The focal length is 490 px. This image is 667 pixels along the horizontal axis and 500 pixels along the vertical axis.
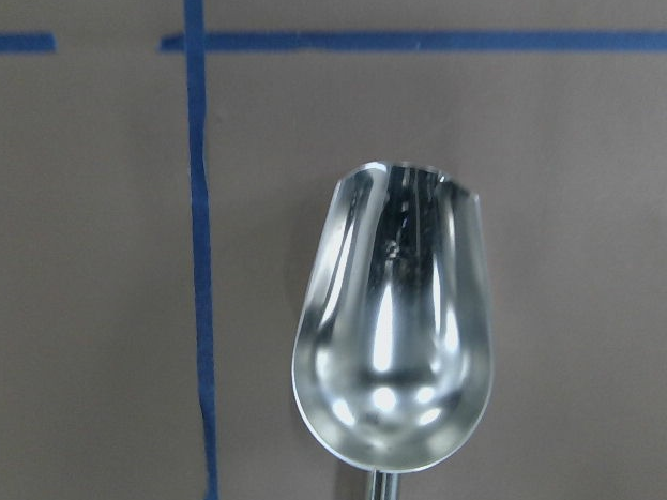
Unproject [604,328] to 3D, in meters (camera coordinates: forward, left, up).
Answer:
(0.277, -0.152, -0.044)

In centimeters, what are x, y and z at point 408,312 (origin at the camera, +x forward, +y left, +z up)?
(25.0, -3.8, -3.1)

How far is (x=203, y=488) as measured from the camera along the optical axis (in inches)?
11.68

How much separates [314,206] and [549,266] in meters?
0.133

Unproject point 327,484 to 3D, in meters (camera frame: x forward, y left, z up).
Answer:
(0.295, 0.004, -0.140)

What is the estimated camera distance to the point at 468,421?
26.2 centimetres

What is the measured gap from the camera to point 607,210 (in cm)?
26.6

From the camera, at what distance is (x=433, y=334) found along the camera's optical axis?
0.252 meters

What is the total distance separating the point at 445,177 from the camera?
0.848 feet

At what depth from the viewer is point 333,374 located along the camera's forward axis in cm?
25.4

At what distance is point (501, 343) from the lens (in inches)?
10.98

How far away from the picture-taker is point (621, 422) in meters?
0.287

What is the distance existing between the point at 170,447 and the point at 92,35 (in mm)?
231

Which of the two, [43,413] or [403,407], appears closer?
[403,407]

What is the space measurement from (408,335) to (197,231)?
126 millimetres

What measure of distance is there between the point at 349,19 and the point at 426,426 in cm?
21.2

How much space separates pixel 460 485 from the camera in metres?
0.294

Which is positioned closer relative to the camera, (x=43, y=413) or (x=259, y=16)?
(x=259, y=16)

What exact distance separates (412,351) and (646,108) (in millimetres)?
175

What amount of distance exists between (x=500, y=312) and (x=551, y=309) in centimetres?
2.9

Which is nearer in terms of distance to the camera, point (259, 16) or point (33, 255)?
point (259, 16)
